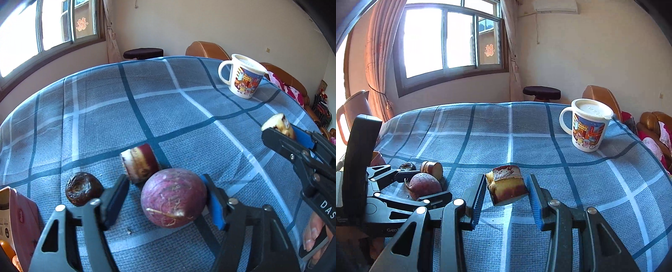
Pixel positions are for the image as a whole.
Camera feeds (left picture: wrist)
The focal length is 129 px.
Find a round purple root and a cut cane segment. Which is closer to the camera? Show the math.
Round purple root: pixel (173, 197), depth ≈ 7.3 cm
Cut cane segment: pixel (141, 162), depth ≈ 10.9 cm
Compare the depths: 7.3 < 10.9
Answer: round purple root
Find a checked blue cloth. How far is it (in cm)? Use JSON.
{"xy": [147, 100], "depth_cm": 21.8}
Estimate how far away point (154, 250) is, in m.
0.081
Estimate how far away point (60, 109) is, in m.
0.175
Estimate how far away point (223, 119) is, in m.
0.198
